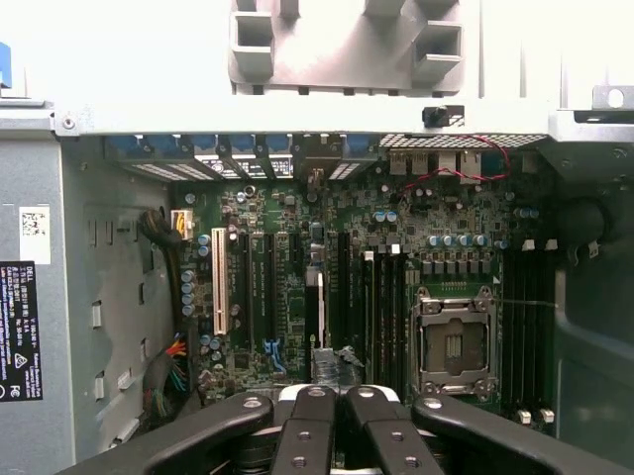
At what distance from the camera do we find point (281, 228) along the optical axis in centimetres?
32.5

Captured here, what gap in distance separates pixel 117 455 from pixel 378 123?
15.4 cm

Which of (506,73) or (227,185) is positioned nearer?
(227,185)

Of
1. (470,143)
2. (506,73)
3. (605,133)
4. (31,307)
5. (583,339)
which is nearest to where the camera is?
(31,307)

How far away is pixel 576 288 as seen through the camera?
320mm

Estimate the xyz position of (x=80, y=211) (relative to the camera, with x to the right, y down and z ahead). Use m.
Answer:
(-0.115, -0.015, 0.189)

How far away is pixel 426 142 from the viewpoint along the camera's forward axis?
277mm

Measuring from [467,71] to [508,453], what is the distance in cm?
34.3

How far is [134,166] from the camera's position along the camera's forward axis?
0.746 ft

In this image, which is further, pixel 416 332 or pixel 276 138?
pixel 416 332

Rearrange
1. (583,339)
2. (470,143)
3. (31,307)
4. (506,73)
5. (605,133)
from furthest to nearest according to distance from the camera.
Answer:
(506,73), (583,339), (470,143), (605,133), (31,307)

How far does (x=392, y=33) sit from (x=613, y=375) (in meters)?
0.323

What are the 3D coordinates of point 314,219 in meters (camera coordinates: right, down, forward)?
(-0.001, -0.019, 0.326)

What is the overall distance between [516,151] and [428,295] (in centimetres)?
13.5

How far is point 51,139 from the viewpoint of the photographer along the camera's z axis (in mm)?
172

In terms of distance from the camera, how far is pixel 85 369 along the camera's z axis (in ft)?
0.626

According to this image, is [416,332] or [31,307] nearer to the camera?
[31,307]

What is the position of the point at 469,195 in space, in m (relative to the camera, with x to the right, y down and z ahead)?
(0.130, -0.040, 0.332)

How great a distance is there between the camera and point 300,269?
327 millimetres

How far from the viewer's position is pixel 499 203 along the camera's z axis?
334mm

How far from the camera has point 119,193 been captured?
231 millimetres

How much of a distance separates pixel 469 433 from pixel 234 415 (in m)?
0.056

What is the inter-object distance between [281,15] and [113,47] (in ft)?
0.475
